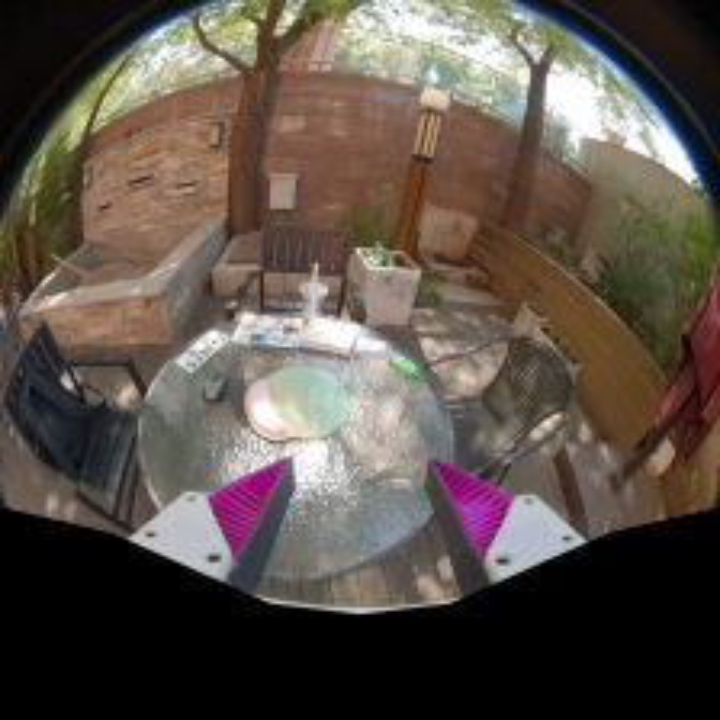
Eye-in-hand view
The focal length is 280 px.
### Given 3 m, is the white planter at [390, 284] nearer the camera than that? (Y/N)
Y.

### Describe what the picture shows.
A two-fingered gripper with magenta ribbed pads reaches over a round glass table holding a drink cup, papers, a computer mouse and pale round mats, with chairs, trees and a wall around the patio.

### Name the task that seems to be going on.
Handling items on an outdoor table

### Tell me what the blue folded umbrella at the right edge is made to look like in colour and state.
It's dark red, not blue, and folded.

